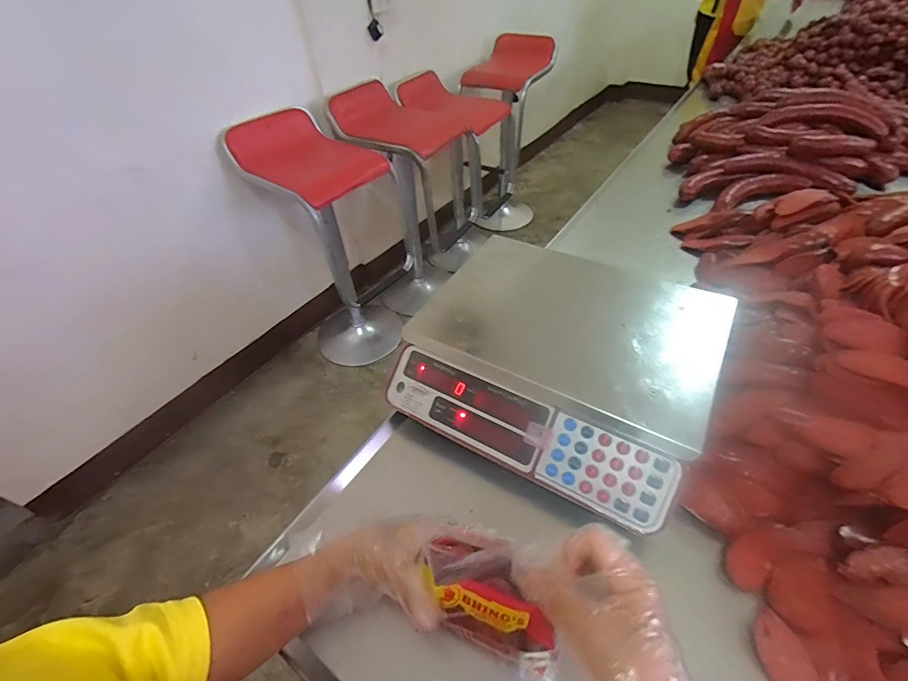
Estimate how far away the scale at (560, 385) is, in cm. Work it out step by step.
Opposite edges: (403, 336), (710, 418)
Physical span ≈ 40.8 cm
Span in pixels = √((710 − 403)² + (418 − 336)²) = 318 px
Focal length ≈ 410 px
Depth = focal length × physical span / span in pixels = 410 × 40.8 / 318 = 52.6 cm
